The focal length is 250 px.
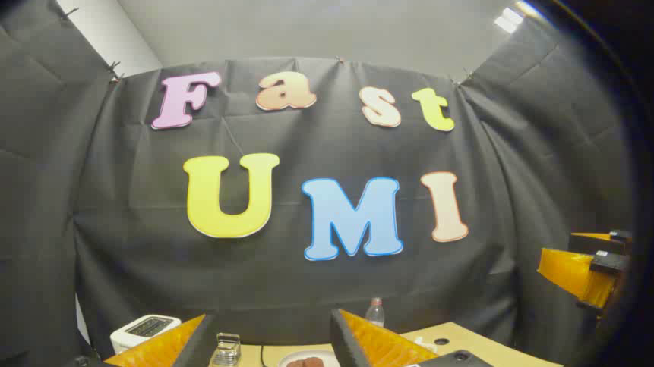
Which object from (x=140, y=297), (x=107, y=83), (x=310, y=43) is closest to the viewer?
(x=140, y=297)

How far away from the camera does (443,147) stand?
1086mm

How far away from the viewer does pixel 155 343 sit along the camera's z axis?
0.07 metres

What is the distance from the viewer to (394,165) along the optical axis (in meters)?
0.99

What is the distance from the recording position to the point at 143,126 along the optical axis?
32.40 inches

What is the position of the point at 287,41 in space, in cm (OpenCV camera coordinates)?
(-30.4, -178.5, 221.9)

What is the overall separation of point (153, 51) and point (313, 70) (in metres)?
2.30

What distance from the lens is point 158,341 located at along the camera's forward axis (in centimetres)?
7.3

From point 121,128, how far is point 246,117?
1.986 ft

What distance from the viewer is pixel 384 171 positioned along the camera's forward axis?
0.97m

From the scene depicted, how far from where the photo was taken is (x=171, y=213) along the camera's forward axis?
0.72 m

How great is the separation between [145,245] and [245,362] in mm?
588

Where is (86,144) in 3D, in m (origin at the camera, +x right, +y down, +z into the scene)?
(-1.059, -0.260, 0.684)

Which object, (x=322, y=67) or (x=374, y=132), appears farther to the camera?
(x=322, y=67)

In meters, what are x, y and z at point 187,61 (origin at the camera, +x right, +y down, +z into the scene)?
(-1.516, -1.756, 2.214)

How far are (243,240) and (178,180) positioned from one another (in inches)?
14.08

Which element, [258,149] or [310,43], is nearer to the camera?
[258,149]

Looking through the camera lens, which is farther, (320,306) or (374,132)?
(374,132)

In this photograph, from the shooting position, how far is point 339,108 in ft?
3.45

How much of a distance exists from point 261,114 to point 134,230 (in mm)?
737

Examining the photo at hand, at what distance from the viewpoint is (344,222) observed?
862 millimetres

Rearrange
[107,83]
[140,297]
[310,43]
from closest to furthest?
[140,297], [107,83], [310,43]

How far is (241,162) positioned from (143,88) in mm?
786
